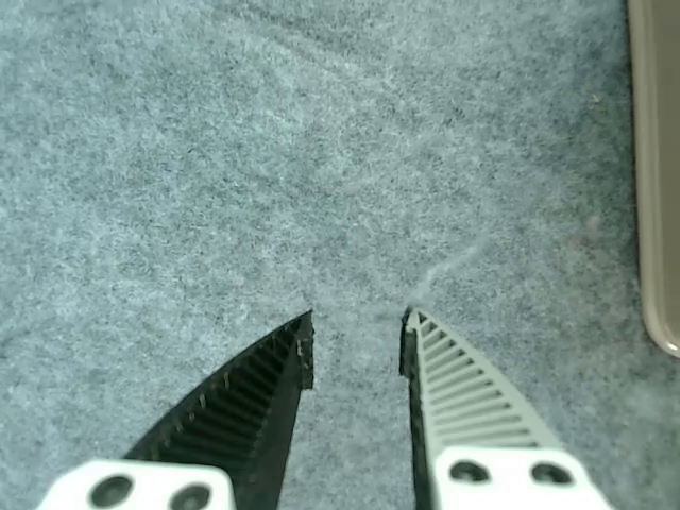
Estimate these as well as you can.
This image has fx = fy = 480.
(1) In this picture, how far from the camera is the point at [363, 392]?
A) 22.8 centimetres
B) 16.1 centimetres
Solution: B
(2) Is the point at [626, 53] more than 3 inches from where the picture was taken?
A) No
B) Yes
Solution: B
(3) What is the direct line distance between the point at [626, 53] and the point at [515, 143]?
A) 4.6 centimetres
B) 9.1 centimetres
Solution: A
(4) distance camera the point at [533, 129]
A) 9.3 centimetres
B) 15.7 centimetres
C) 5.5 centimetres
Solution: B
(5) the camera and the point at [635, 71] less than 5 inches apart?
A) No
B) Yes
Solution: A
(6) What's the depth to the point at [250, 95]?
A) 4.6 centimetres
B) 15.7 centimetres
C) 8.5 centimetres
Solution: B
